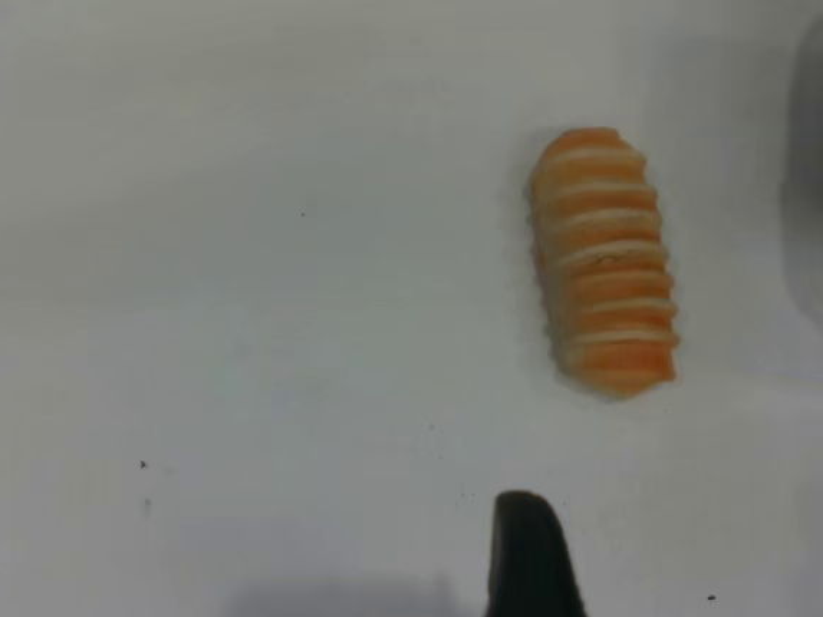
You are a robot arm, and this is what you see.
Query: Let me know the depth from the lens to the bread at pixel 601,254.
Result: 16.9 inches.
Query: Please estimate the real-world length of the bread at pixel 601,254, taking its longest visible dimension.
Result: 5.4 inches.
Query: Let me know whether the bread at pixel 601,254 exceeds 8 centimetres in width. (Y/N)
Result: N.
